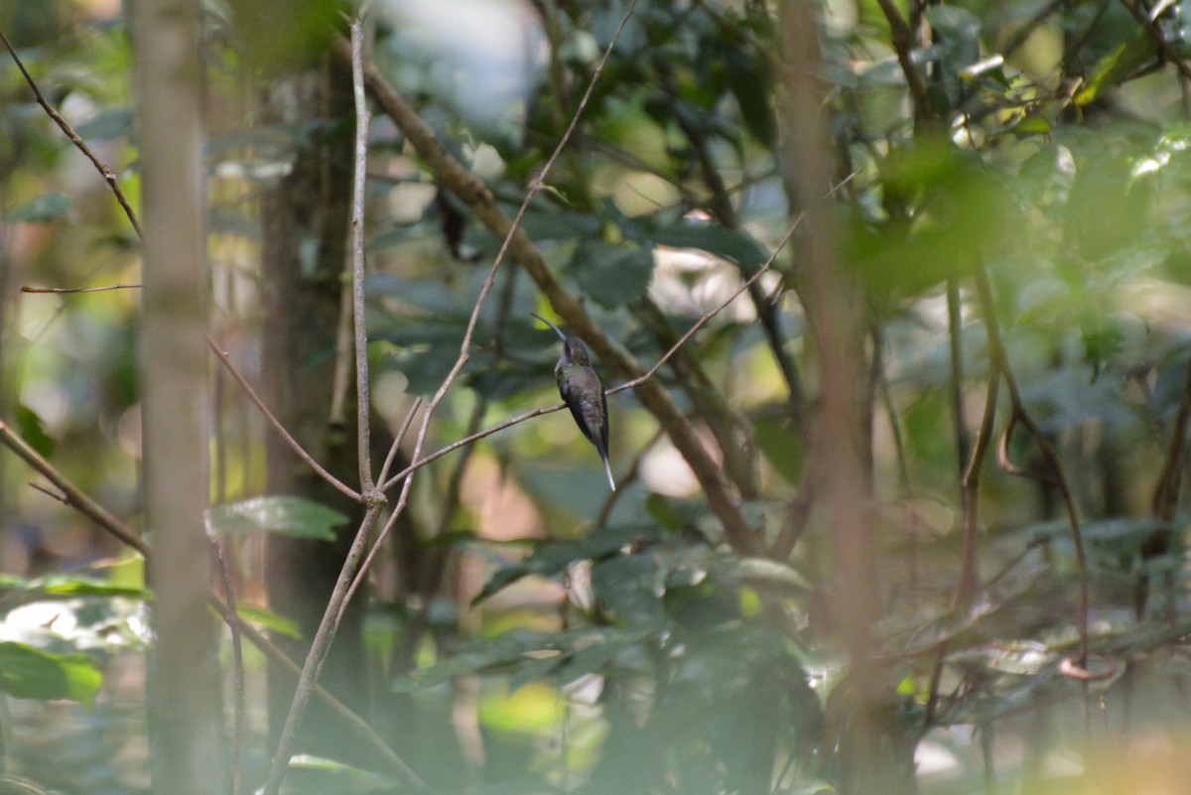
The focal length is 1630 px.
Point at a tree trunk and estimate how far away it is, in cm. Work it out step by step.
Pixel: (309, 384)
Opposite edges: (309, 70), (314, 751)
Span in pixels = √((314 − 309)² + (751 − 70)²) = 681 px
Physical span ≈ 70.6 cm
Distance from the camera = focal length × physical span ÷ span in pixels = 1630 × 70.6 ÷ 681 = 169.0 cm
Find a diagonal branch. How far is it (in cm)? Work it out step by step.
Pixel: (561, 300)
Opposite edges: (341, 43), (761, 552)
Span in pixels = √((761 − 341)² + (552 − 43)²) = 660 px
Physical span ≈ 56.4 cm
Distance from the camera = focal length × physical span ÷ span in pixels = 1630 × 56.4 ÷ 660 = 139.3 cm
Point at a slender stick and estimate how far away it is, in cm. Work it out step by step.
Pixel: (359, 260)
Opposite edges: (356, 17), (363, 491)
Span in pixels = √((363 − 356)² + (491 − 17)²) = 474 px
Physical span ≈ 30.9 cm
Distance from the camera = focal length × physical span ÷ span in pixels = 1630 × 30.9 ÷ 474 = 106.3 cm
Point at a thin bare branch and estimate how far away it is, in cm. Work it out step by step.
Pixel: (1037, 441)
Opposite edges: (977, 258), (1084, 665)
Span in pixels = √((1084 − 977)² + (665 − 258)²) = 421 px
Physical span ≈ 34.9 cm
Distance from the camera = focal length × physical span ÷ span in pixels = 1630 × 34.9 ÷ 421 = 135.1 cm
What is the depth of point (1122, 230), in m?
1.202
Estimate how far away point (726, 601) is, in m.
1.548
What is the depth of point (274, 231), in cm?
172.8
